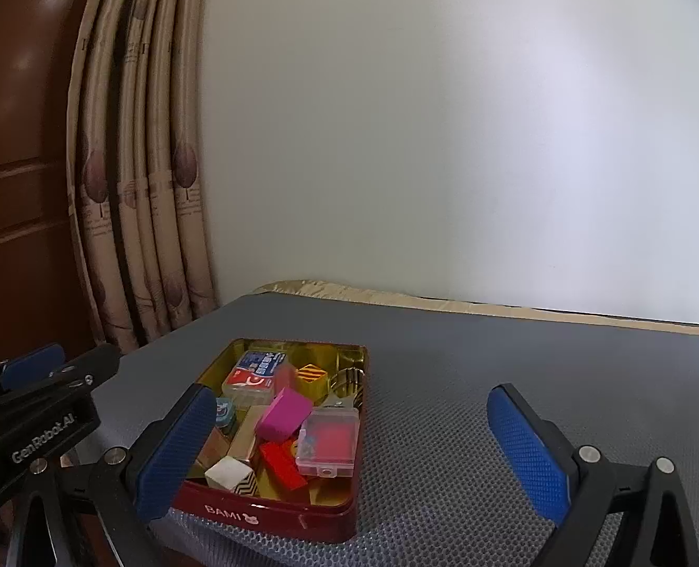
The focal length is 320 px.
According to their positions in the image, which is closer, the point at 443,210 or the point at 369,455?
the point at 369,455

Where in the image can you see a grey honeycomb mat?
(511, 356)

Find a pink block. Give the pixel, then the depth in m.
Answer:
(285, 412), 0.269 m

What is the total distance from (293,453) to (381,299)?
18.22 inches

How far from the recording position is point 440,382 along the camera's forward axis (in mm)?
384

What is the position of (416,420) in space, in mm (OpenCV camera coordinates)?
(72, 147, 320)

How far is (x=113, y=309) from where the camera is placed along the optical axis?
656 mm

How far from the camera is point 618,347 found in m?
0.419

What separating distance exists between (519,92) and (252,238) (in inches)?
29.19

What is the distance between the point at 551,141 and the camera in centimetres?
50.6

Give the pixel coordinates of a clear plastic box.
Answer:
(329, 440)

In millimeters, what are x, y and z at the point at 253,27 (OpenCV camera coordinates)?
(-265, -707, 651)

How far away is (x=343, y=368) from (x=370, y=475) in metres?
0.164

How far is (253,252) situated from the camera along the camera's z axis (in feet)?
2.801

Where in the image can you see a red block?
(281, 465)

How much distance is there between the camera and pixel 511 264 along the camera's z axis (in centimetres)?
61.9

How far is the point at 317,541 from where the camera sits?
7.22 inches

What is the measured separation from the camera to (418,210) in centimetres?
66.1

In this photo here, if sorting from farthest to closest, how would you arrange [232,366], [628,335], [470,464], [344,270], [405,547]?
[344,270], [628,335], [232,366], [470,464], [405,547]

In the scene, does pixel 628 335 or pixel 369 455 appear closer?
pixel 369 455

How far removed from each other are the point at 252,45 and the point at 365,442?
0.931m

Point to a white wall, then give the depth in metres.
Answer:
[459, 121], 0.568 metres
